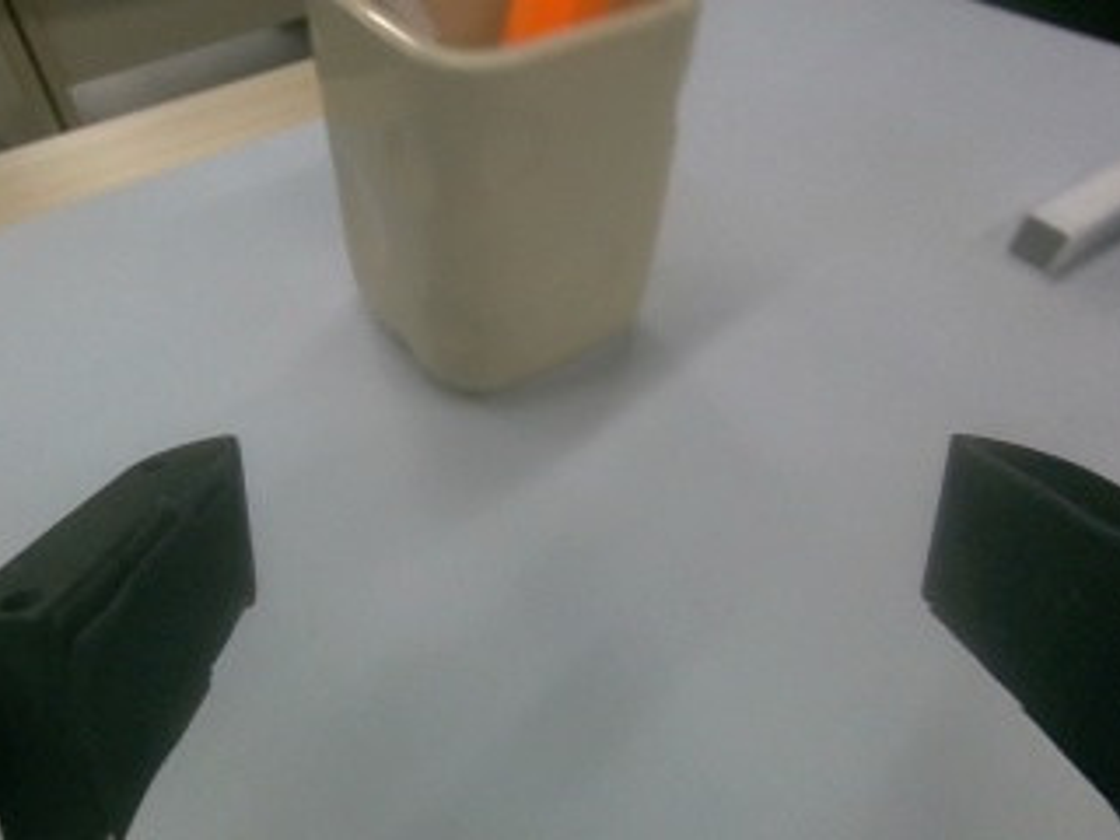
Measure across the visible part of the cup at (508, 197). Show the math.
True size ≈ 9.2 cm
Edge pixels: (341, 197), (663, 197)
Size in the image = 663 - 341 = 322 px
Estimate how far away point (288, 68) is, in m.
0.430
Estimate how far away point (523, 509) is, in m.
0.209
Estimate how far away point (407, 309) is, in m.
0.220
